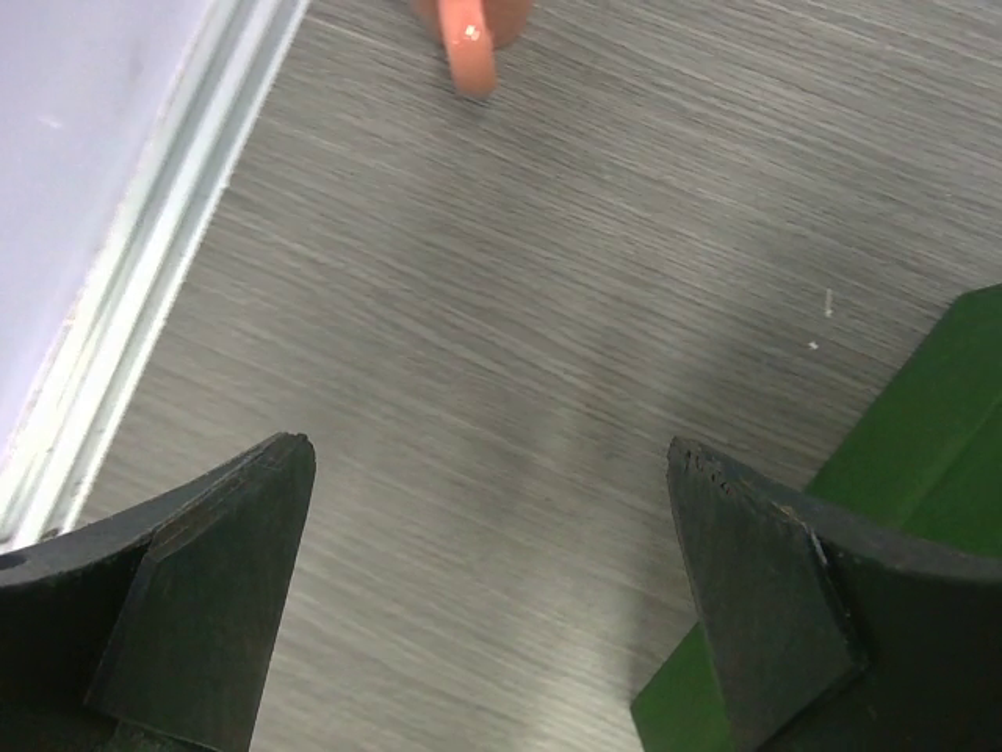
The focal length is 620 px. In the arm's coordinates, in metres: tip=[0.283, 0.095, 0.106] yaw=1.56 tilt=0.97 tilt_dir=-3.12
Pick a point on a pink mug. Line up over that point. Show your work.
Pink mug: at (472, 27)
Spot straight below the gripper: (503, 448)
Gap right in the image ≈ -0.006 m
Gap up in the image ≈ 0.125 m
Image right, in the arm's axes = (cos(yaw), sin(yaw)) = (cos(1.56), sin(1.56)) = (0.011, 1.000)
Image up, in the arm's axes = (-sin(yaw), cos(yaw)) = (-1.000, 0.011)
Move = gap right × image right + gap up × image up = -0.006 × (0.011, 1.000) + 0.125 × (-1.000, 0.011) = (-0.125, -0.005) m
Target = tip + move = (0.283, 0.095) + (-0.125, -0.005) = (0.158, 0.090) m
Distance to move = √((-0.125)² + (-0.005)²) = 0.125 m
Lined up before moving (within 0.02 m)? 0.125 ≥ 0.02, so no
